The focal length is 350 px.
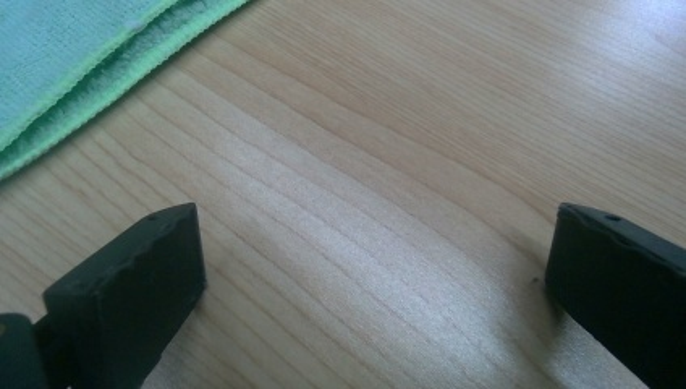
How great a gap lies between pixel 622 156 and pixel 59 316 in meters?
0.150

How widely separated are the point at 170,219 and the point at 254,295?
33 millimetres

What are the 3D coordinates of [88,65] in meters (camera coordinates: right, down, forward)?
(-0.087, -0.044, 0.119)

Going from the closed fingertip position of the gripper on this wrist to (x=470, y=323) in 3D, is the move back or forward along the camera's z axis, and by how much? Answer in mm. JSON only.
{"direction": "back", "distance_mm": 21}

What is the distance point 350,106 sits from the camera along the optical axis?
12.2 cm

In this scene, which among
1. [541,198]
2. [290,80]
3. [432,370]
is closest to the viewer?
[432,370]

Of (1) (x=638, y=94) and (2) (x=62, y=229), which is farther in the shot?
(1) (x=638, y=94)

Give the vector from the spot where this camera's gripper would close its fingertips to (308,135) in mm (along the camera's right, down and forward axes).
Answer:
(-20, -26, 5)

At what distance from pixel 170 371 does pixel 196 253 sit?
0.033 metres

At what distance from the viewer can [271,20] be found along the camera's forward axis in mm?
142

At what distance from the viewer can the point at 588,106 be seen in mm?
122

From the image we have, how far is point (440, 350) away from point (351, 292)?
2.7cm

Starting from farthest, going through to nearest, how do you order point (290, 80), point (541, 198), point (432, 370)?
point (290, 80) → point (541, 198) → point (432, 370)

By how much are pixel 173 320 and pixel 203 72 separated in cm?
9.3

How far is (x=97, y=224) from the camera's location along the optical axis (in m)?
0.103

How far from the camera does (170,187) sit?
4.28 inches

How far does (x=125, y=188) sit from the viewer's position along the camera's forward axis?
109mm

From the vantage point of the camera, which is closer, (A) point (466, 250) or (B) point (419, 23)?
(A) point (466, 250)

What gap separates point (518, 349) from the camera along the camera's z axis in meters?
0.089

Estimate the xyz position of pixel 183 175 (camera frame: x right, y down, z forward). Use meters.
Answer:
(-0.050, -0.006, 0.110)

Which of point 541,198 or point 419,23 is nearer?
point 541,198

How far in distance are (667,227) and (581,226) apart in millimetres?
55

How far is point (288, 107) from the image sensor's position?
0.122 meters

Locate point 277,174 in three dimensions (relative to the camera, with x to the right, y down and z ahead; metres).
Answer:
(-0.020, -0.006, 0.111)

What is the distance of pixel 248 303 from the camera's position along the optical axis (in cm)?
9.4

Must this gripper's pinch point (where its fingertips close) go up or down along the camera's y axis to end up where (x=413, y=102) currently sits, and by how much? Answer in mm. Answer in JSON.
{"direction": "up", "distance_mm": 38}

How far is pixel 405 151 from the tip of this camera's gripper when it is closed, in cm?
2.3
